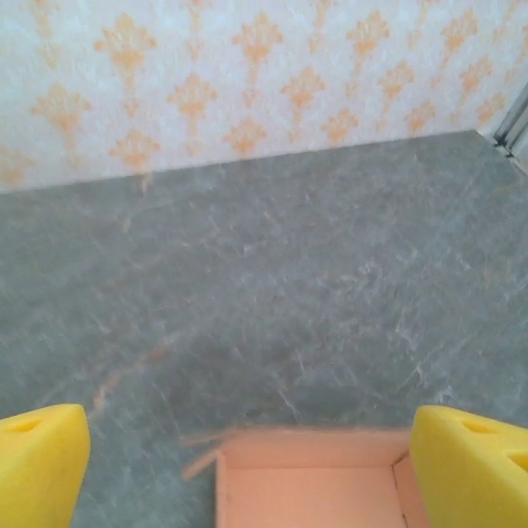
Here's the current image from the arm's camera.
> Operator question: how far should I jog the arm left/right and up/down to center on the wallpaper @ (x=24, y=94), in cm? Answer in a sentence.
Go 22 centimetres to the left and 4 centimetres up.
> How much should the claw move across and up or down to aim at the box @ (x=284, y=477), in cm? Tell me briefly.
3 centimetres to the right and 23 centimetres down.
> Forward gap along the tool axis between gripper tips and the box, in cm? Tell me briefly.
Something like 17 centimetres.
